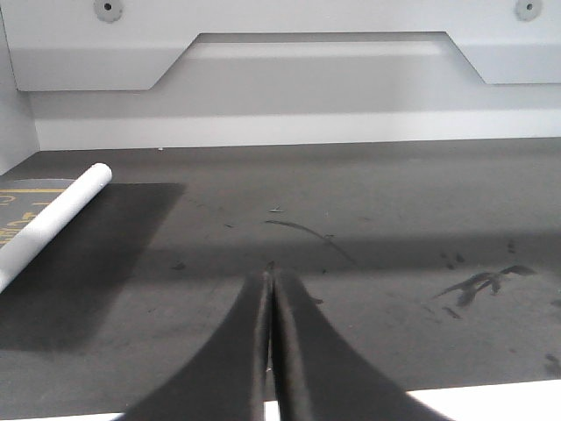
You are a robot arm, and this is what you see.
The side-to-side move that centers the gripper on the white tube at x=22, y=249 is 0.26 m to the left.
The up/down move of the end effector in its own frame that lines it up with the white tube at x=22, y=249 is 0.16 m down.
